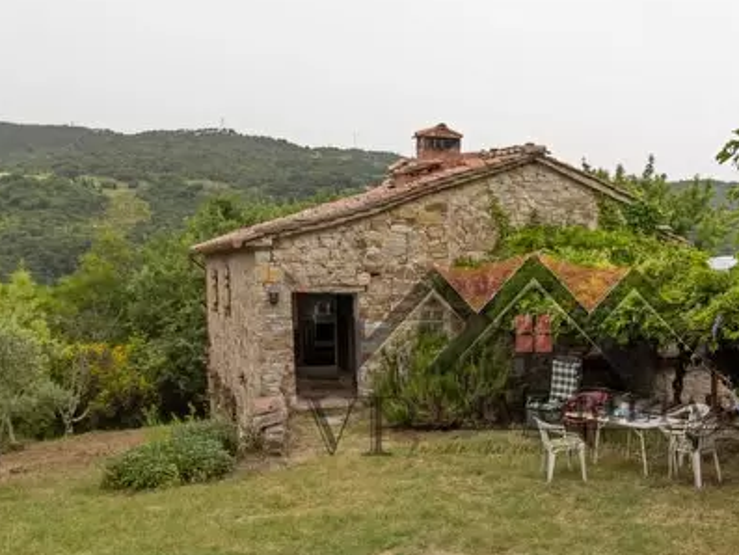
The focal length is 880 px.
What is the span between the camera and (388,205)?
546 inches

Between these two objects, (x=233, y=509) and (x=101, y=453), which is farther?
(x=101, y=453)

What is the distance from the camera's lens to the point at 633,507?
25.9 ft

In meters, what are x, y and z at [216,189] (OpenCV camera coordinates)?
(-6.26, -3.68, 40.71)

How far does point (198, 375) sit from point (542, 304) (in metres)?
11.2

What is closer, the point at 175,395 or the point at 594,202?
the point at 594,202

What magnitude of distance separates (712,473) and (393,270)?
633 cm

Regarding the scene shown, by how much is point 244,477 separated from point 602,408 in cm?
449

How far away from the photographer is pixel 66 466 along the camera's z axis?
14.0 meters

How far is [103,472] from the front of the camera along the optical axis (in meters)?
12.5

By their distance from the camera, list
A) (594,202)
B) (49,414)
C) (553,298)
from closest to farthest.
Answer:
(553,298) → (594,202) → (49,414)

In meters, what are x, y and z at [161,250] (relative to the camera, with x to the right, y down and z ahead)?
(-5.04, -0.60, 23.87)

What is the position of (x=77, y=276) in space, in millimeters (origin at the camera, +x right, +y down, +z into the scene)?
(-6976, 75, 23800)

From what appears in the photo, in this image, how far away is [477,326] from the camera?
44.6ft

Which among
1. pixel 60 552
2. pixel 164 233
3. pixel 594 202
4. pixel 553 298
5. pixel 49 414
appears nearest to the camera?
pixel 60 552

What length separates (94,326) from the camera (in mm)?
22877

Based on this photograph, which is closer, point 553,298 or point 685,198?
point 553,298

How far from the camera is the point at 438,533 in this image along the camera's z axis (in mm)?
7521

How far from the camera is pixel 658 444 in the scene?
10.3 m

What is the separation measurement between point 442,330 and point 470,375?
1.26 m

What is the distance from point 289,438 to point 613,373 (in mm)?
4903

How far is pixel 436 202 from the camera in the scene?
46.7 feet

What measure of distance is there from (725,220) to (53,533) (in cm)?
724
